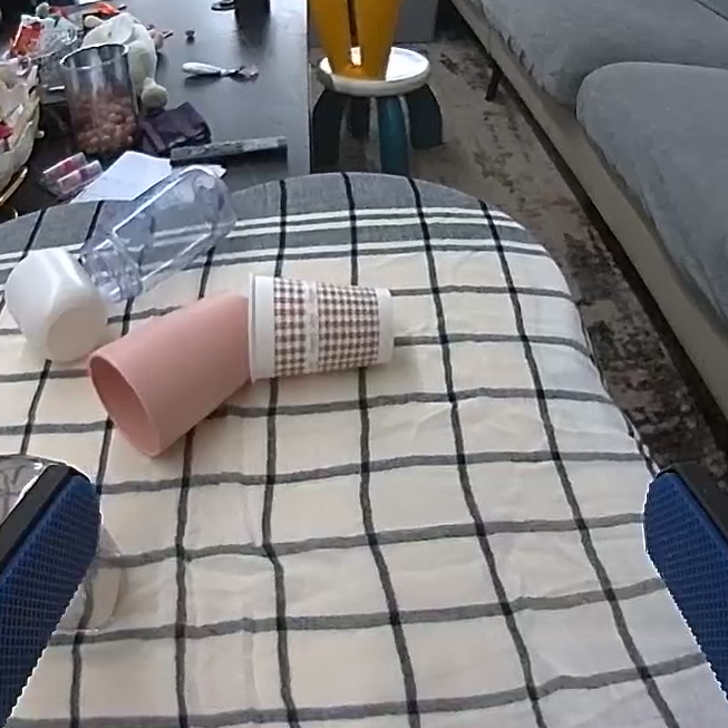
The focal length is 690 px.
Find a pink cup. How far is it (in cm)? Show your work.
Pixel: (178, 365)
Edge pixels: (154, 318), (212, 412)
Size in pixels = sqrt((212 - 154)^2 + (412 - 318)^2) = 110 px
Actual size: about 6.6 cm
Depth = focal length * actual size / size in pixels = 690 * 6.6 / 110 = 41.4 cm
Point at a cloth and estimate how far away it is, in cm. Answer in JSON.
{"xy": [395, 676], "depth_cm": 29.7}
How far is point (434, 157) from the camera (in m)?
1.670
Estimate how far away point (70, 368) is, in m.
0.463
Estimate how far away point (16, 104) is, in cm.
79.6
